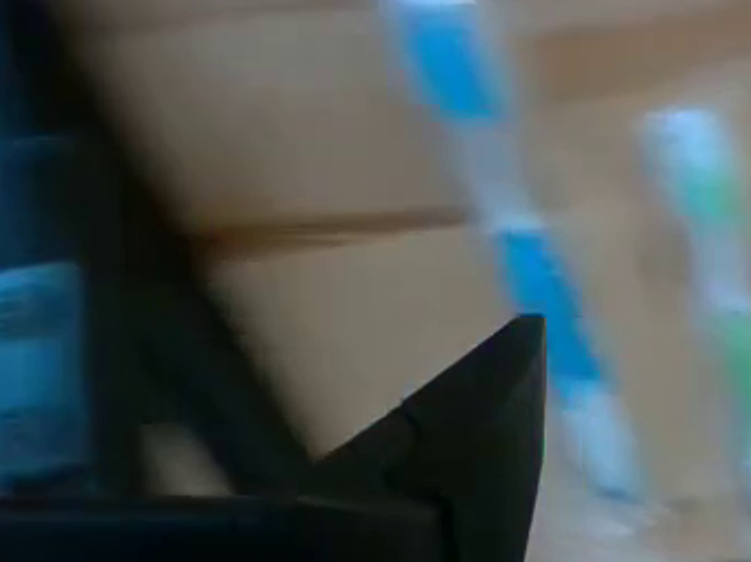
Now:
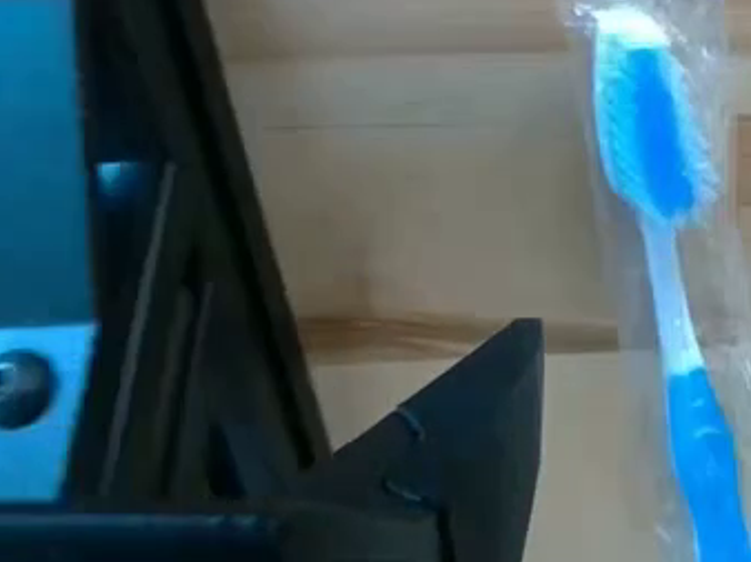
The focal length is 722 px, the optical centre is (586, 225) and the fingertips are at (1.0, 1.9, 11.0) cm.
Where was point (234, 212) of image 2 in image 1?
[127, 166]
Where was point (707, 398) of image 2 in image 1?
[548, 253]
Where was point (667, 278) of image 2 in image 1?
[491, 171]
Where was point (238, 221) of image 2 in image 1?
[132, 171]
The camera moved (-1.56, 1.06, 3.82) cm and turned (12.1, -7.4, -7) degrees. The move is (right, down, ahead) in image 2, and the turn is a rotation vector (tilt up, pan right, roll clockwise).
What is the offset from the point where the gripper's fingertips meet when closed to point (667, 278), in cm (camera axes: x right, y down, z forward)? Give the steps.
Same point in image 1: (491, 171)
Lens distortion: small
Corrected for the turn = (491, 171) rotated by (-12.1, 7.4, 7) degrees = (583, 318)
Parallax in x = 583 - 667 = -84 px
Pixels from centre = 583 - 586 = -3 px
Depth = (focal length × move right - pixels from centre × move ahead) / parallax = (722 × (-1.56) - (-3) × 3.82) / (-84) = (-1126.32 - (-11.46)) / (-84) = -1114.86 / (-84) = 13.3 cm
Right of the camera = (x - centre x) × depth / focal length = (667 - 586) × 13.3 / 722 = 1.5 cm
Down from the camera = (y - centre y) × depth / focal length = (278 - 225) × 13.3 / 722 = 1.0 cm
From the fingertips = (right, down, depth) - fingertips = (1.5, 1.0, 13.3) - (1.0, 1.9, 11.0) = (0.5, -0.9, 2.3) cm
If I closed now, would that point be between the fingertips? no
